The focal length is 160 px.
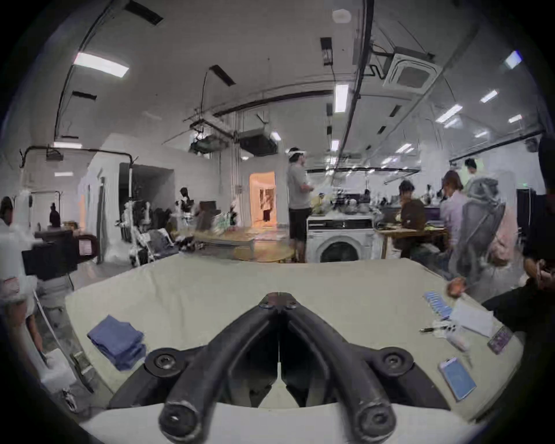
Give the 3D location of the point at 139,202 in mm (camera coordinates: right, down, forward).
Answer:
(-2517, -356, 2294)

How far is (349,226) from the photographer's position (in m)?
1.300

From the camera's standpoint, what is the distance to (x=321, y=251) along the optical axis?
139.4 cm

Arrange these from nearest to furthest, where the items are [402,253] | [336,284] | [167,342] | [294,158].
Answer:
1. [167,342]
2. [336,284]
3. [402,253]
4. [294,158]

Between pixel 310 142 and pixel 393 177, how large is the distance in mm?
4838

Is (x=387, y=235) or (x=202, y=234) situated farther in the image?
(x=202, y=234)

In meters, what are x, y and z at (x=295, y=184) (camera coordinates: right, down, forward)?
(0.233, -0.487, 2.092)

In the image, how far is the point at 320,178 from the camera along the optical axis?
7.803 metres

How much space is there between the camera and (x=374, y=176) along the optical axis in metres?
7.298

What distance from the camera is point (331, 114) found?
620.8 centimetres

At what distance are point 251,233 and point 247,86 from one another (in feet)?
18.619

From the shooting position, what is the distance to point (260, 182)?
6.561 metres

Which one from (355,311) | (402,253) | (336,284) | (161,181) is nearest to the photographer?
(355,311)

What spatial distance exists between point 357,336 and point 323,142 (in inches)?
340.39

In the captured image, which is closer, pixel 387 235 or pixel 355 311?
pixel 355 311

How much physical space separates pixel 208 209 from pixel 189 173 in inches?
55.92

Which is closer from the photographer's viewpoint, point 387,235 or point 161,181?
point 387,235

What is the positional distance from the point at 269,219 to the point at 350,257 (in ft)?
17.779

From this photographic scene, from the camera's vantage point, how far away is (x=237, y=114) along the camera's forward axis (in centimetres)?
558.6

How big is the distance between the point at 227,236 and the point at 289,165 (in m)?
1.332

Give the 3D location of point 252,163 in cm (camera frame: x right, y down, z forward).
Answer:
(-103.0, -245.6, 649.9)

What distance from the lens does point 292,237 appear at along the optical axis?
7.596ft

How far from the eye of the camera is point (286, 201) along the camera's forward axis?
6.404 meters
